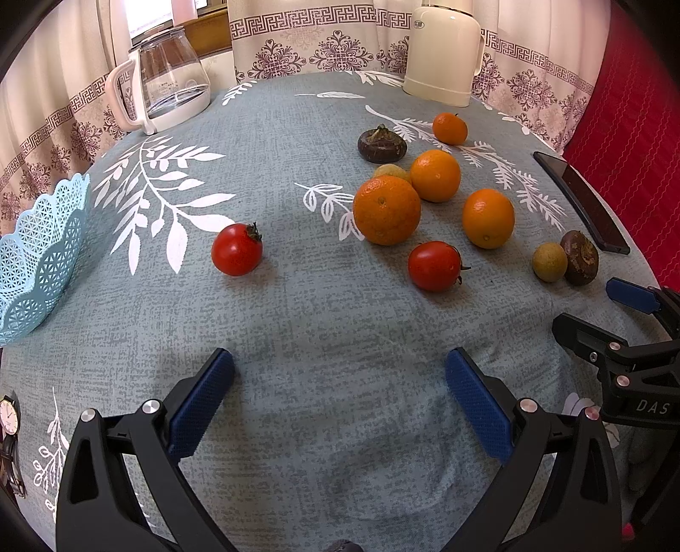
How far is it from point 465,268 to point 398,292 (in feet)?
0.152

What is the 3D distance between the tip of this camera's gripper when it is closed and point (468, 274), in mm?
85

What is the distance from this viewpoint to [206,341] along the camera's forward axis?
115 millimetres

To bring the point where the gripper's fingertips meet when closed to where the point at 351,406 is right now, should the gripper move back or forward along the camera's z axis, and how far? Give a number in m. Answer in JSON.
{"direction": "back", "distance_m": 0.033}

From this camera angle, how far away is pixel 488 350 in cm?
10.8

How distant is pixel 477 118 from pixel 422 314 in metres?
0.358

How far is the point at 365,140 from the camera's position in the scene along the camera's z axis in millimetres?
198

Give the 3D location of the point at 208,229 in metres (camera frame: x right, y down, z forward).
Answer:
(-0.091, -0.035, 0.165)

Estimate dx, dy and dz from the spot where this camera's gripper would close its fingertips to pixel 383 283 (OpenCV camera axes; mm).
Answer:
(24, -32, 4)

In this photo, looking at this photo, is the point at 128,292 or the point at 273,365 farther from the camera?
the point at 128,292

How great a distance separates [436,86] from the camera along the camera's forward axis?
32.1 cm

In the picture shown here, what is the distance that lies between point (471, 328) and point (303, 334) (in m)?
0.082

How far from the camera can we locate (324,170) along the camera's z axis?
20.2 centimetres

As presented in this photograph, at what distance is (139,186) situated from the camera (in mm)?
212

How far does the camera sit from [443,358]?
0.353 feet

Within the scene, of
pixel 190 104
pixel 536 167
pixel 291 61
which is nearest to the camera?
pixel 536 167

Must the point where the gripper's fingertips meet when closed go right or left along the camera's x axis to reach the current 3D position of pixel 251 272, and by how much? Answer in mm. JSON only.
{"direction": "left", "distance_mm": 48}

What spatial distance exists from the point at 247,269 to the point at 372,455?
110mm

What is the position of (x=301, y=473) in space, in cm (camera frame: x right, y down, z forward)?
(-1.4, 7.7, 8.2)

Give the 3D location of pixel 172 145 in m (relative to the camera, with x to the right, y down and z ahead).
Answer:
(-0.217, -0.175, 0.261)

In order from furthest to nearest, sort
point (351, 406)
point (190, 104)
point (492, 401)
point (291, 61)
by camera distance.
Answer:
point (291, 61)
point (190, 104)
point (351, 406)
point (492, 401)

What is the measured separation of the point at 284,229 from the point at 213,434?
123 mm

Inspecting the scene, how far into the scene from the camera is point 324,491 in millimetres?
78

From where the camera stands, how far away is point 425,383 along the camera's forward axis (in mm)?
102

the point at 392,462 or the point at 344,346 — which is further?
the point at 344,346

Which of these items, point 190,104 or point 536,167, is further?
point 190,104

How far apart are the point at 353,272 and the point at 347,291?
13 mm
